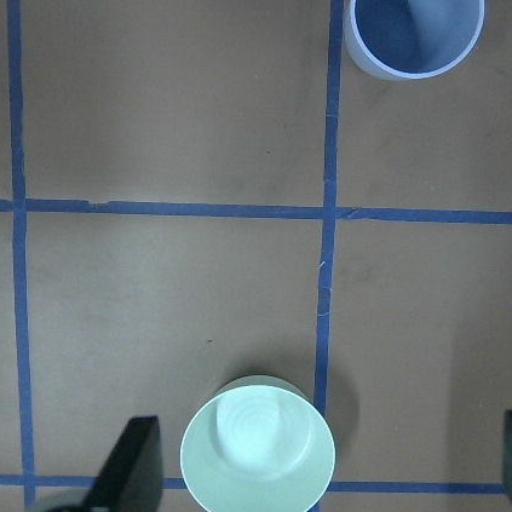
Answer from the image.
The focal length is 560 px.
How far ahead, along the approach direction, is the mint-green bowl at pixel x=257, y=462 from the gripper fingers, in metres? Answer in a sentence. Measured along the approach axis, the fingertips are short of the mint-green bowl at pixel x=257, y=462 by 0.302 metres.
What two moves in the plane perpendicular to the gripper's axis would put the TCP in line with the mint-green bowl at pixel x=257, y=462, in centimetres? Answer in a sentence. The alignment correction needed for the mint-green bowl at pixel x=257, y=462 in the tool frame is 3.8 centimetres to the left and 18.2 centimetres down.
